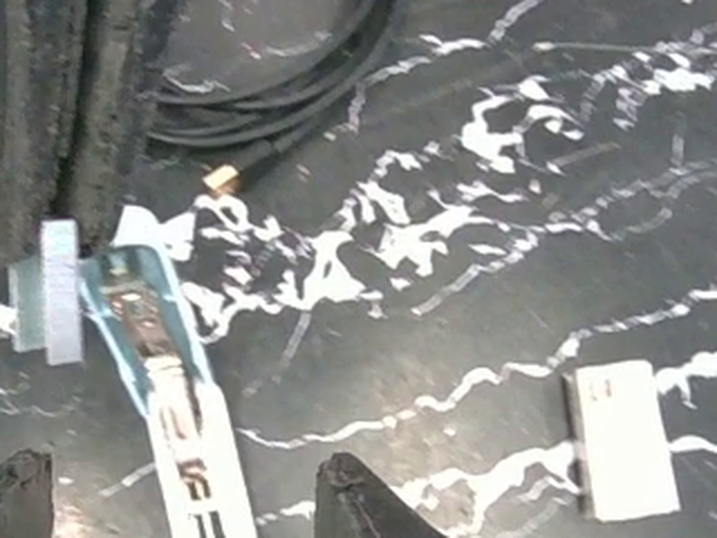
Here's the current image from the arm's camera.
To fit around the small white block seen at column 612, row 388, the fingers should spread 0.03 m.
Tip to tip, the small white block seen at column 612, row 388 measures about 0.05 m.
